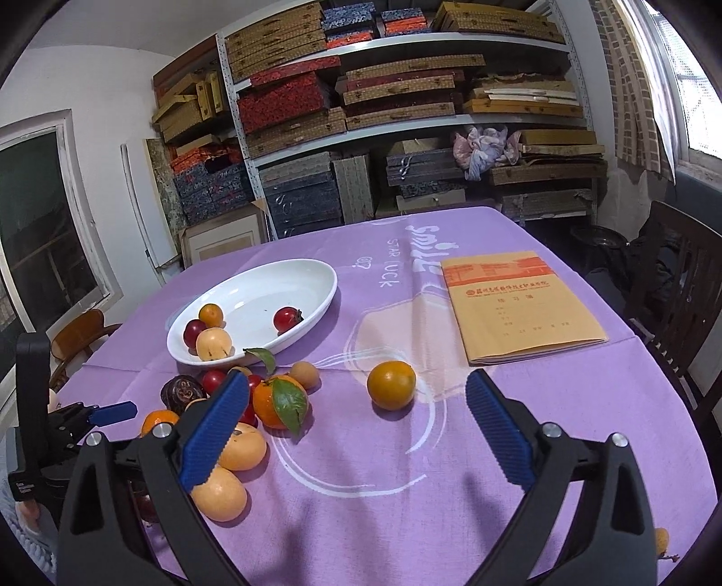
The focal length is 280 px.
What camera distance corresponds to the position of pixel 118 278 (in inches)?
42.29

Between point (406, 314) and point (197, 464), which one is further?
point (406, 314)

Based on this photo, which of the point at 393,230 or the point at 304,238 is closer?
the point at 393,230

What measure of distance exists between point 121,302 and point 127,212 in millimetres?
511

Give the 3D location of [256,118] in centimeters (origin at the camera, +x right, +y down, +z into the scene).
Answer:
(-48.5, -86.5, 107.6)

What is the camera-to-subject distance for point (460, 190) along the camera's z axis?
1.226m

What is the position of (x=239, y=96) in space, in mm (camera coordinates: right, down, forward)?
(-630, -1082, 1105)

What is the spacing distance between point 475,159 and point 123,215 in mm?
1836

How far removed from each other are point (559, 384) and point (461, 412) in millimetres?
90

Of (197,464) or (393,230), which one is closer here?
(197,464)

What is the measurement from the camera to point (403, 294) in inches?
14.03

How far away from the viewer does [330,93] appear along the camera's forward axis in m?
1.155

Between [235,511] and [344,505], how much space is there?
0.248 feet

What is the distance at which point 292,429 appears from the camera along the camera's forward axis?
189 millimetres

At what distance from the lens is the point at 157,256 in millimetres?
1338

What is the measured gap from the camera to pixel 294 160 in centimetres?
129.2

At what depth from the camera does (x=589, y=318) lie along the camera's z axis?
0.213 meters

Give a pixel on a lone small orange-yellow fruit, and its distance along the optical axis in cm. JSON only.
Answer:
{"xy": [391, 383], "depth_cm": 19.2}
